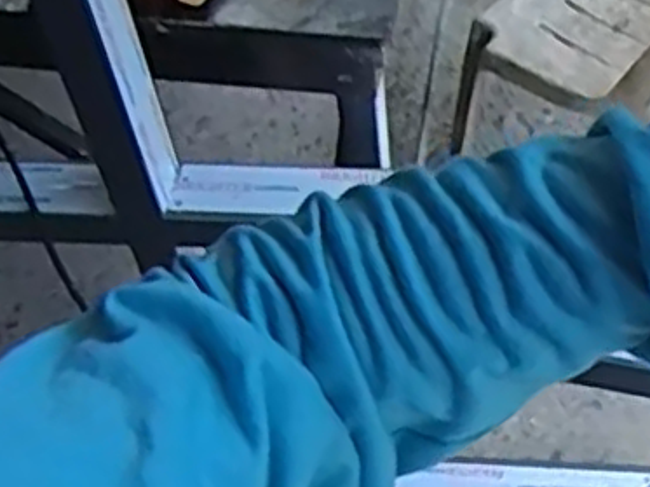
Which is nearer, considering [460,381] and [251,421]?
[251,421]

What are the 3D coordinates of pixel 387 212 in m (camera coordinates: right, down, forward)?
(0.020, -0.010, 0.318)

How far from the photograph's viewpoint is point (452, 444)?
36.6 centimetres

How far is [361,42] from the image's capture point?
1.040m

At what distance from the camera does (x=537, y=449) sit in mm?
1576

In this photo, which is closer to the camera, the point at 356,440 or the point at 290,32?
the point at 356,440

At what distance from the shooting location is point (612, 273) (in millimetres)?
286

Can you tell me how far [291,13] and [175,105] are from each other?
1.010m

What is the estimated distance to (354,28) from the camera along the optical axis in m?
1.032

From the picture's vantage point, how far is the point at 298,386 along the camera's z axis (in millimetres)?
294

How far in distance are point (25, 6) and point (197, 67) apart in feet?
0.649

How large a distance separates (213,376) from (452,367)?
0.073 meters

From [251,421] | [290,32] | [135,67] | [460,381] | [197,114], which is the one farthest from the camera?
[197,114]

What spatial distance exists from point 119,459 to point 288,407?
0.176 feet

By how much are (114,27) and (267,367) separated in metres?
0.621

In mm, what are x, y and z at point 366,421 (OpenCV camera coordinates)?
(14, 56, 326)

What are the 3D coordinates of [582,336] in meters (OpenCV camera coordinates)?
(0.078, 0.028, 0.300)

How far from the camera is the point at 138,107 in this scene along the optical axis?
94.7 centimetres

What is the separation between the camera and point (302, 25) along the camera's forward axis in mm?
1042

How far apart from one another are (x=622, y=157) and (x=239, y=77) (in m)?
0.848

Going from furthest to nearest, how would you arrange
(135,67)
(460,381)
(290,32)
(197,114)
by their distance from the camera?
(197,114) → (290,32) → (135,67) → (460,381)

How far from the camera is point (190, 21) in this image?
1.071 meters

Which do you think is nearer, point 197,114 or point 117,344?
point 117,344
